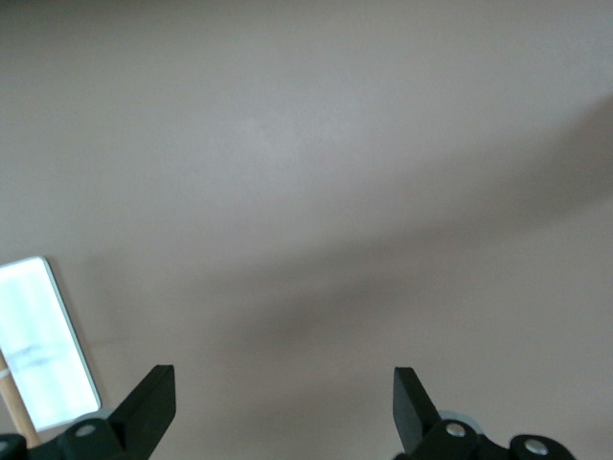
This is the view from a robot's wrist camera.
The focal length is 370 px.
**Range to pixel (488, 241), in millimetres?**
529 millimetres

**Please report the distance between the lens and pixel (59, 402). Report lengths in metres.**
0.536 metres

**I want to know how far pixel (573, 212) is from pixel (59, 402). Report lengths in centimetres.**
79.2 centimetres

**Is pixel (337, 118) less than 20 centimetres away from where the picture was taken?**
Nope

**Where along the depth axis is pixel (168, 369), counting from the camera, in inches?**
5.8 inches

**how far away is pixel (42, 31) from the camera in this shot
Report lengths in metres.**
0.470 metres

